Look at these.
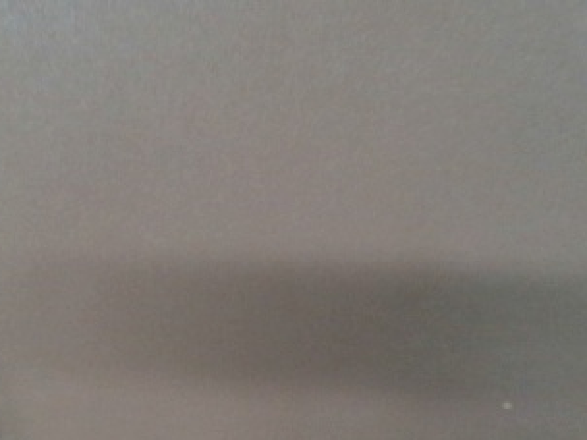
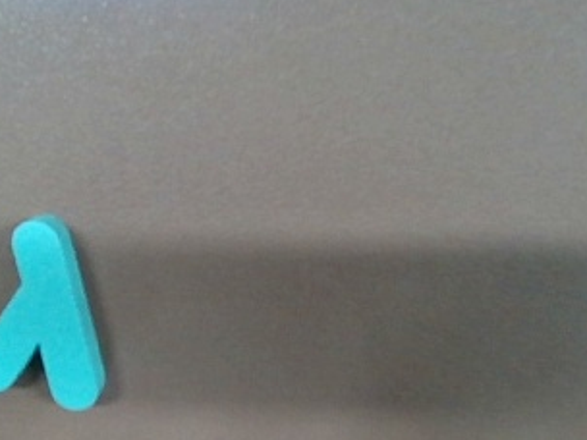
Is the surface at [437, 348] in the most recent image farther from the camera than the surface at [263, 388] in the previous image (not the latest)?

no

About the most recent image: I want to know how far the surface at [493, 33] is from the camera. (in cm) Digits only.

13.4

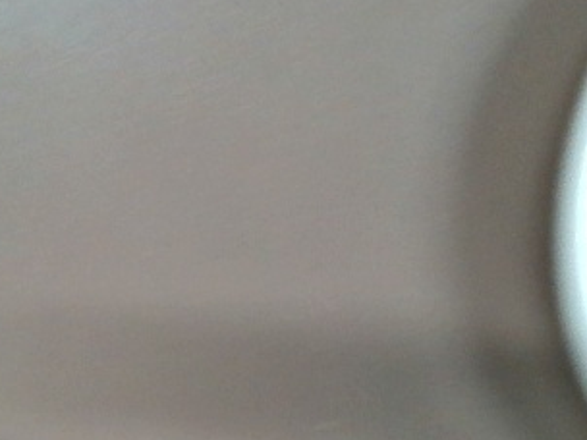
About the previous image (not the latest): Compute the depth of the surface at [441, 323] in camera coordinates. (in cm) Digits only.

14.0

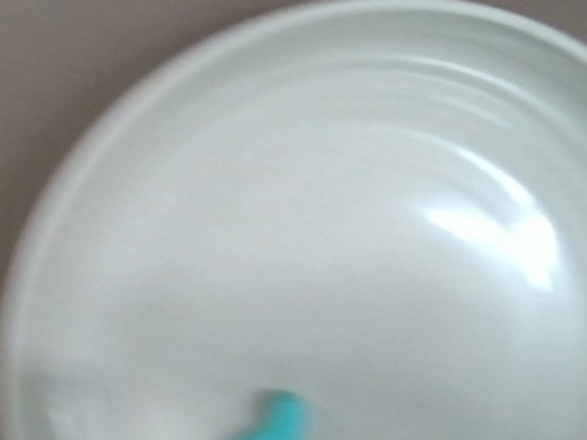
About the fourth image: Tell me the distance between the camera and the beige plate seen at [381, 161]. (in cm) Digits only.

21.2

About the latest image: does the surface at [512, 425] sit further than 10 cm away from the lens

yes

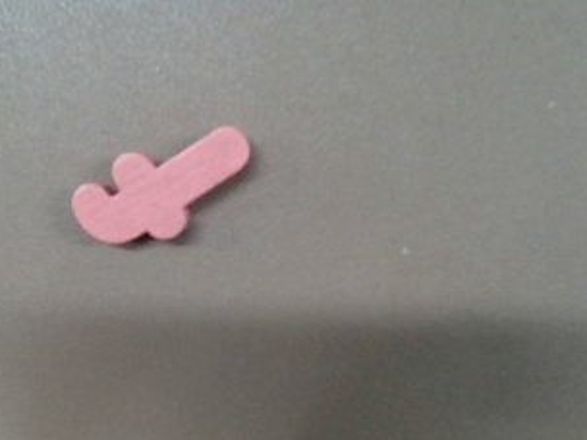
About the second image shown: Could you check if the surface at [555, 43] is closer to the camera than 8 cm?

no

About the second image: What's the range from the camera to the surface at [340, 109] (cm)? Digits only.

13.4

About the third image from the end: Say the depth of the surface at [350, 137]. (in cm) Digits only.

20.9

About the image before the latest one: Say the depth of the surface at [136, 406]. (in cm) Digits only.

20.9

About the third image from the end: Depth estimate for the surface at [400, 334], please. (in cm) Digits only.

21.5

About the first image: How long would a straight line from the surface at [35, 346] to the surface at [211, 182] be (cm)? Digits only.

6.2

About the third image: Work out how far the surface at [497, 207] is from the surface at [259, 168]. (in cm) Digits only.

6.6

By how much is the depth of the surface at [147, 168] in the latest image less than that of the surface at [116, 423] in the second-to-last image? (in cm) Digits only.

7.5

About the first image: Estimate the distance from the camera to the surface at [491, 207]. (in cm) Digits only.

19.6

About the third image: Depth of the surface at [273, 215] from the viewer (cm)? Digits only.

20.7

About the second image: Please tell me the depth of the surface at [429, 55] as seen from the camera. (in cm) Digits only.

13.4

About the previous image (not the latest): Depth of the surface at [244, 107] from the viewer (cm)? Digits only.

19.7

